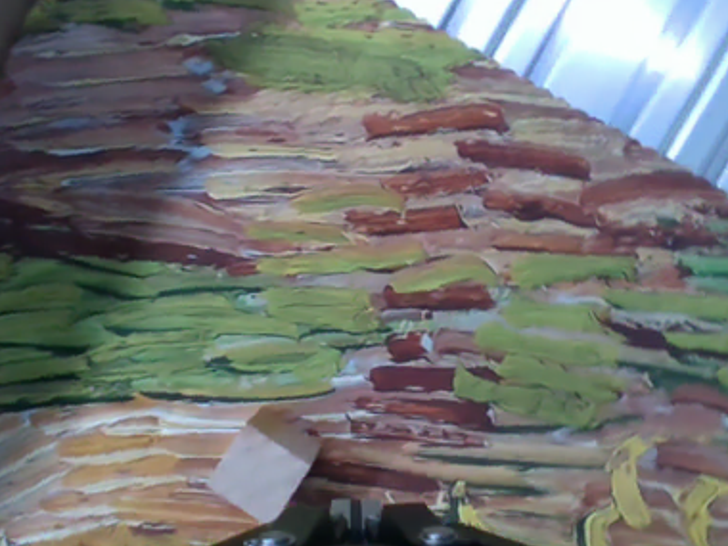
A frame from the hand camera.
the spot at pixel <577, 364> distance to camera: 35.4 centimetres
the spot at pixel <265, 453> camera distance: 33.7 centimetres
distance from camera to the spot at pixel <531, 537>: 35.9 centimetres
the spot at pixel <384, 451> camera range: 36.2 centimetres
